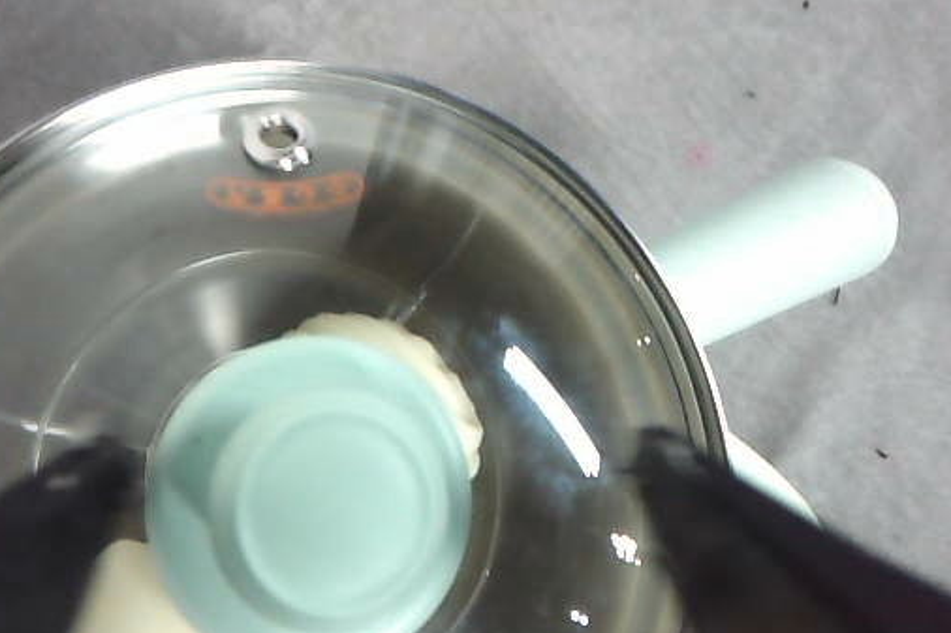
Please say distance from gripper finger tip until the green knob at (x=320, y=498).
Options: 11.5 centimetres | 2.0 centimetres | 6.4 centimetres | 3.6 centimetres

2.0 centimetres

